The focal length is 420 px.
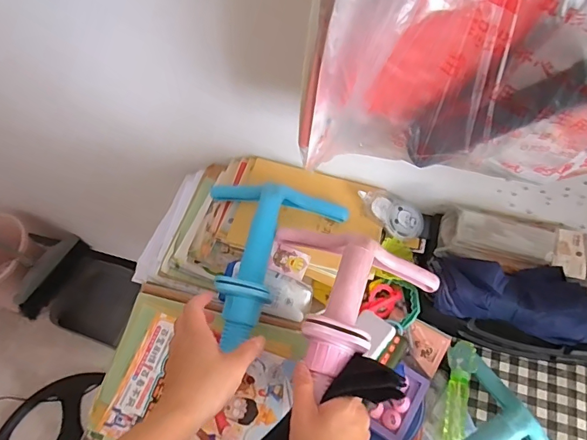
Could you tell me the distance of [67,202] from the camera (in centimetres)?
133.6

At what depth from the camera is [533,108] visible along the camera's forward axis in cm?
32.6

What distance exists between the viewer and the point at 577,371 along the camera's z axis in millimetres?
579

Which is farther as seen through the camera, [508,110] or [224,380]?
[224,380]

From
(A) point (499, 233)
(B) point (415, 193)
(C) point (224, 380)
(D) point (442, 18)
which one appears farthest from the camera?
(B) point (415, 193)

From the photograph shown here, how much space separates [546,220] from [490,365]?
0.728 feet

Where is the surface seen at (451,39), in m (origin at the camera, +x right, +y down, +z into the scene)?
(0.119, -0.135, 0.314)

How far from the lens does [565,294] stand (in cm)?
51.5

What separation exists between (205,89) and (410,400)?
3.524ft

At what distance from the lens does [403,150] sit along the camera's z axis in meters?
0.409

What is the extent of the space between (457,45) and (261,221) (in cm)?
31.7

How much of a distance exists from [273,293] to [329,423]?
0.742 feet

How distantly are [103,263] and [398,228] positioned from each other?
3.681ft

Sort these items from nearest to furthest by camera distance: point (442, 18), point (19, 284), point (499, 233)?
point (442, 18) < point (499, 233) < point (19, 284)

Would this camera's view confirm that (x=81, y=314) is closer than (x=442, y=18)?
No

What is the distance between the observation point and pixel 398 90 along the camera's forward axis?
36.2 centimetres

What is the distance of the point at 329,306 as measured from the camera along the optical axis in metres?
0.449

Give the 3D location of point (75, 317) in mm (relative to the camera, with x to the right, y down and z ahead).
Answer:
(-699, 313, 1384)

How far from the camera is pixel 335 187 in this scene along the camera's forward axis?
0.633 metres

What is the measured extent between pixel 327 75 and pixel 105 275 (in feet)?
4.270

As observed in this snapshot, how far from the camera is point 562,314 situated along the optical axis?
0.505 metres

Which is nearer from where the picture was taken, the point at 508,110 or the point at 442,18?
the point at 442,18

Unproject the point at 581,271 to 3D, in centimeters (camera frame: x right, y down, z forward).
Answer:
(38.3, 6.8, 55.1)
